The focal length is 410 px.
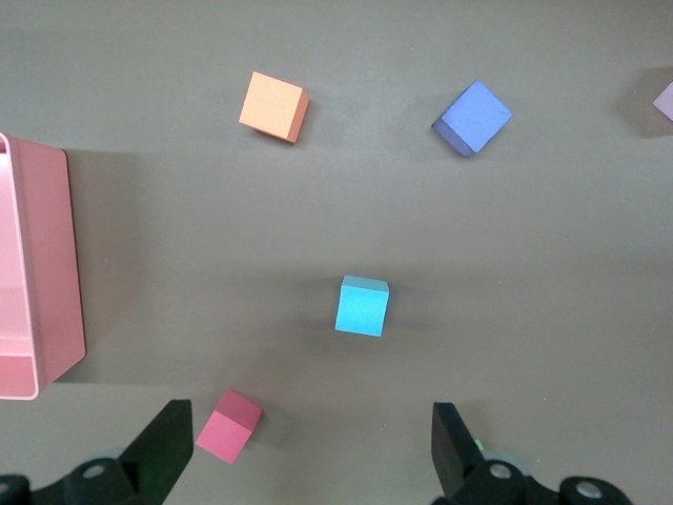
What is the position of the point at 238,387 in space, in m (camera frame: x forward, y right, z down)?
(0.598, -0.150, 0.192)

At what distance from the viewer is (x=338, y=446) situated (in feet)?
1.994

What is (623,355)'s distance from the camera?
1.851 ft

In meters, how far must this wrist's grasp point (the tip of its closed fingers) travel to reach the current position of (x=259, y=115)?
0.389

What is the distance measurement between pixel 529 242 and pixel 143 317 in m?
0.549

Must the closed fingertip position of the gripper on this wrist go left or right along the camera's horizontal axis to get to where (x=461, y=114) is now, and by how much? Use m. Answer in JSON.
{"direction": "right", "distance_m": 0.148}

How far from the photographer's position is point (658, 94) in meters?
0.504

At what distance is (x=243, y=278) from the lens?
56.9 cm

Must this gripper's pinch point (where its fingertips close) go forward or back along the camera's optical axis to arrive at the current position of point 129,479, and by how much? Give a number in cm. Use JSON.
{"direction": "back", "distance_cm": 5.7}

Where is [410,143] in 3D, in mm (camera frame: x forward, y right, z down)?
(527, 91, -147)

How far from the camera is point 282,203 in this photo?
54.8 cm

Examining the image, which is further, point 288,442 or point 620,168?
point 288,442

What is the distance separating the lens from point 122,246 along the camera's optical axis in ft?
1.864

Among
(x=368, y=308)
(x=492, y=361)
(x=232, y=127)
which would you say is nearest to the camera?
(x=368, y=308)

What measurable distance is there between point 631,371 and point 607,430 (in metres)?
0.095

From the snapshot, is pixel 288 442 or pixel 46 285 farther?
pixel 288 442

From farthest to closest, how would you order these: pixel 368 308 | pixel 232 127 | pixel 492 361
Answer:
1. pixel 492 361
2. pixel 232 127
3. pixel 368 308

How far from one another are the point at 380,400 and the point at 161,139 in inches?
18.62

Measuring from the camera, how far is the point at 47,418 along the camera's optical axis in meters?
0.622

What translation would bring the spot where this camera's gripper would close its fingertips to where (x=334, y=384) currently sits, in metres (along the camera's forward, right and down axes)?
(0.426, 0.003, 0.123)

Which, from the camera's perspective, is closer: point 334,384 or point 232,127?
point 232,127

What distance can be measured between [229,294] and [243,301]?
0.86 inches

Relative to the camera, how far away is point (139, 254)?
56.9cm

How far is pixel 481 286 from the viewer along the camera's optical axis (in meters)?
0.556

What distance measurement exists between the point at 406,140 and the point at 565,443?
19.43 inches

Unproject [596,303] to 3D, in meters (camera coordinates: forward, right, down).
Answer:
(0.553, 0.351, 0.064)

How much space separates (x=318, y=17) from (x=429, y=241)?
1.042 ft
